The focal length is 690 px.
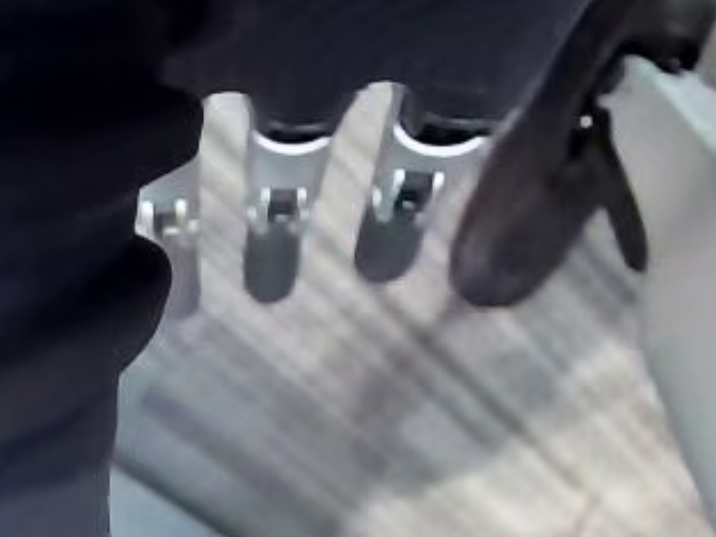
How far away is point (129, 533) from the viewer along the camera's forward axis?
19.26 inches

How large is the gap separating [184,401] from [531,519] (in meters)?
0.344

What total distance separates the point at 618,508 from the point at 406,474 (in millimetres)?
205

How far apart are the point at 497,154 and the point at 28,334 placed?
45.4 cm

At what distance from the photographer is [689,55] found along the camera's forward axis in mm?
487

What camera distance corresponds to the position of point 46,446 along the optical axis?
5.9 centimetres

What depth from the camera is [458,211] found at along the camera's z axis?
51.0cm

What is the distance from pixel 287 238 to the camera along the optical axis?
191 millimetres

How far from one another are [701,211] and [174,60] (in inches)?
11.61

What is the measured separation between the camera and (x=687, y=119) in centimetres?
39.1

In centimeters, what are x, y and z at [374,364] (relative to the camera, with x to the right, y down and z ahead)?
(1.3, 7.6, 55.6)

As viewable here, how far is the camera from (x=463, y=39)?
0.329 feet

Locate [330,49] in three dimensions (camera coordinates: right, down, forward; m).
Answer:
(-0.004, -0.028, 0.097)

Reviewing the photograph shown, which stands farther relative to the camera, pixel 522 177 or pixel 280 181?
pixel 522 177

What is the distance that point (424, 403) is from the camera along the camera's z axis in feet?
1.903

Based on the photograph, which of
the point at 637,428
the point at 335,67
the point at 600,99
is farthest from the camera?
the point at 637,428

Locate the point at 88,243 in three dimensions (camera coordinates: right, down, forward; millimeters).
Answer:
(-23, -2, 58)

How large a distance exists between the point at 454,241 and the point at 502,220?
36 mm

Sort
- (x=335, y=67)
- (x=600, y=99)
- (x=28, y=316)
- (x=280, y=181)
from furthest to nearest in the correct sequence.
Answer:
(x=600, y=99) > (x=280, y=181) > (x=335, y=67) > (x=28, y=316)

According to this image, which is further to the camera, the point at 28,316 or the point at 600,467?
the point at 600,467

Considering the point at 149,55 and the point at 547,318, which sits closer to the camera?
the point at 149,55

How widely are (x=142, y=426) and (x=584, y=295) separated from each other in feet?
1.152

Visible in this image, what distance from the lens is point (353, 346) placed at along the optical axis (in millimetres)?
547
